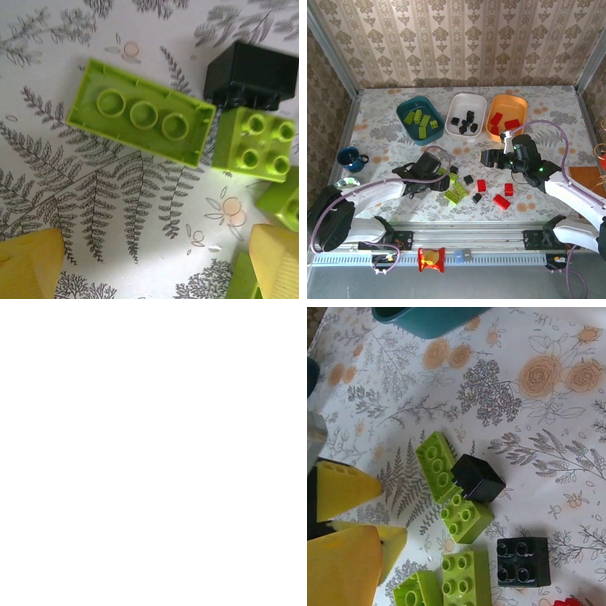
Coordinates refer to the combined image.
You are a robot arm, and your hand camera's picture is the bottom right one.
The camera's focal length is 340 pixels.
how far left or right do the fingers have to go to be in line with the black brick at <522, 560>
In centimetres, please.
1.9 centimetres right, approximately.

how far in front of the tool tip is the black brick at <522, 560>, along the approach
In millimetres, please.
96 millimetres more.

